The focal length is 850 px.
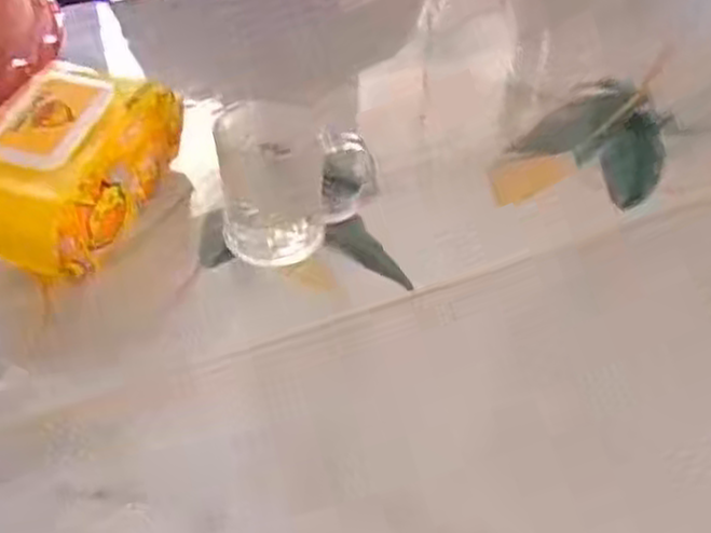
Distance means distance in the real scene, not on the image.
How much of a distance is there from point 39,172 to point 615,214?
15.71 inches

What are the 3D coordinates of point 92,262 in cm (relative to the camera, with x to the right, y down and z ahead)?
(-17.1, -0.2, 54.4)

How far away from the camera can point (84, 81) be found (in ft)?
1.96

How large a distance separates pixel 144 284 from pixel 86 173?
88mm

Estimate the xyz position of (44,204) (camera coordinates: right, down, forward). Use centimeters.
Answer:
(-19.4, -3.9, 52.4)

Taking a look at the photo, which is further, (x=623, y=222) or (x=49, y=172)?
(x=623, y=222)

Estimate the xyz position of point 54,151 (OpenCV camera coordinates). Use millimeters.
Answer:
(-197, -75, 547)

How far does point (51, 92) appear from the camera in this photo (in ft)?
1.97

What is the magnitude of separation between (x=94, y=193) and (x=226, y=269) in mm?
102

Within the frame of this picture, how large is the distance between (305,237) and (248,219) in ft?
0.14

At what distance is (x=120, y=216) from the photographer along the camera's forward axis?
573 millimetres

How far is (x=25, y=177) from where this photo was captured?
529 mm

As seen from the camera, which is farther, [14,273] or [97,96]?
[97,96]

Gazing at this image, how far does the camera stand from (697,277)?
56.2 centimetres

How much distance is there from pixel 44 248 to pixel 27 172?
0.05 metres

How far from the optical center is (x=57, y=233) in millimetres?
528

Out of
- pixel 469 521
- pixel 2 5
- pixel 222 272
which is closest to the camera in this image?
pixel 469 521

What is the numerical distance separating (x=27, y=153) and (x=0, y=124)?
0.05 metres

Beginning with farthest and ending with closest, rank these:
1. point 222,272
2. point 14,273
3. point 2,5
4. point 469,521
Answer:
1. point 2,5
2. point 222,272
3. point 14,273
4. point 469,521

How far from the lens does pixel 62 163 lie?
0.54 m

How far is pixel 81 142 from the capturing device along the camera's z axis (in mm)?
553

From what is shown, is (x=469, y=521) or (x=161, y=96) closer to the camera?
(x=469, y=521)

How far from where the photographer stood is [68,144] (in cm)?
55.1
